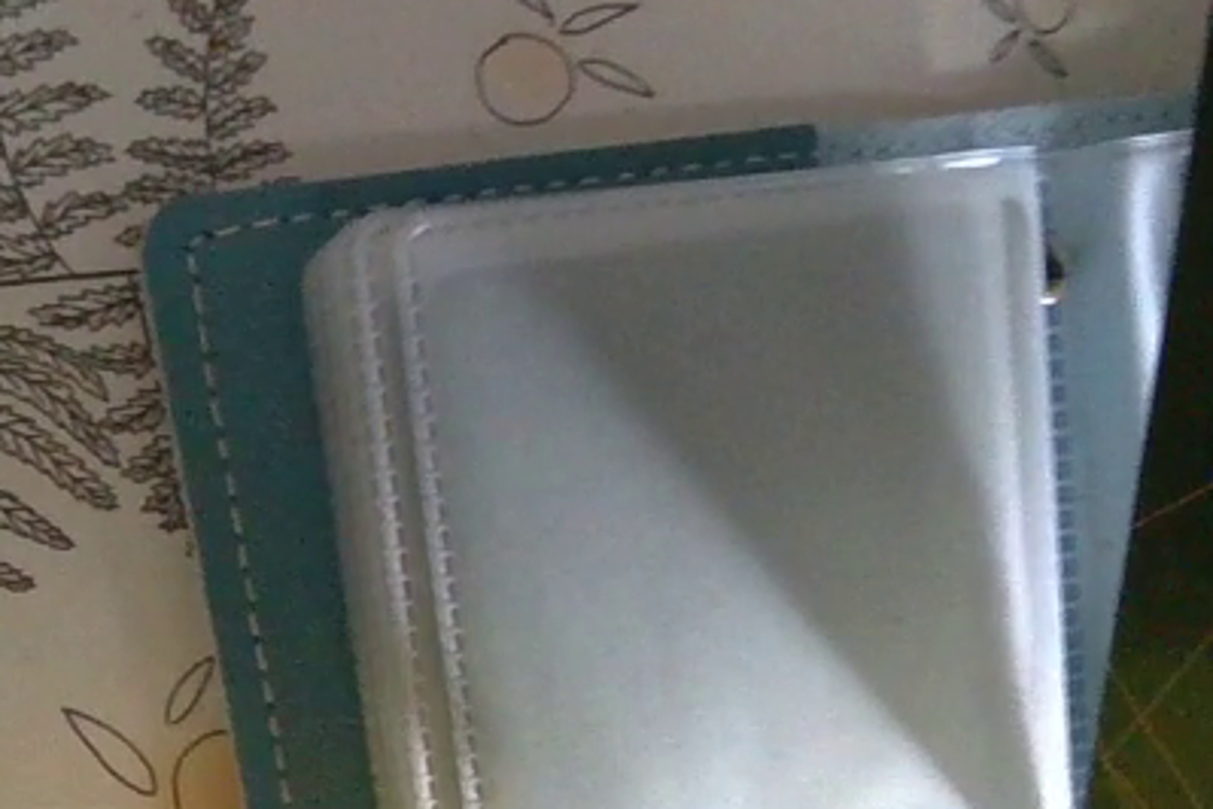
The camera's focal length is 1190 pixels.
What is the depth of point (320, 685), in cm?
10.0
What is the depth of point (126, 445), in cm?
9.9
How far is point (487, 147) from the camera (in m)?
0.103
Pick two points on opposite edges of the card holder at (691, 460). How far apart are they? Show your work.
Actual size ≈ 6.4 cm
Edge pixels: (368, 747), (1061, 678)
Size in pixels = √((1061 − 368)² + (747 − 678)²) = 696 px
